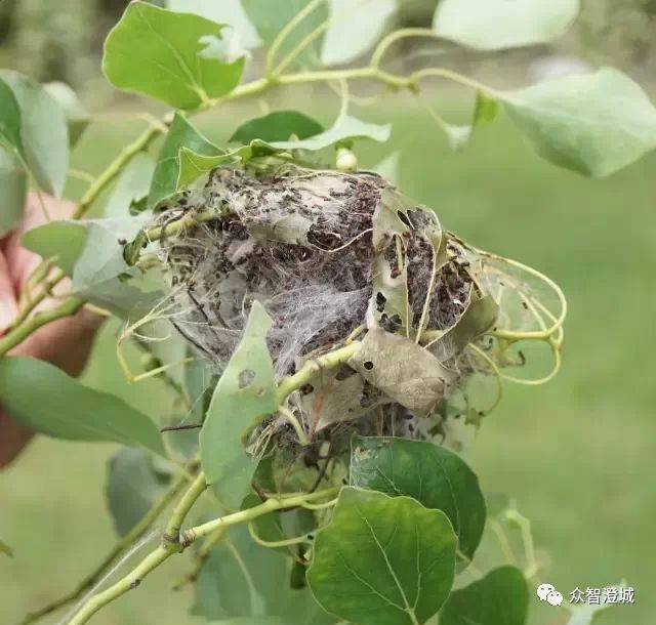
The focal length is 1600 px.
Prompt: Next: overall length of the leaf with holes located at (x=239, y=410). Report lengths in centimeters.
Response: 5.6

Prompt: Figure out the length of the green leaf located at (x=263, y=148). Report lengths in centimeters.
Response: 6.7

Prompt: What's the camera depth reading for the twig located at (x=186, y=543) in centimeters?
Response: 47.4

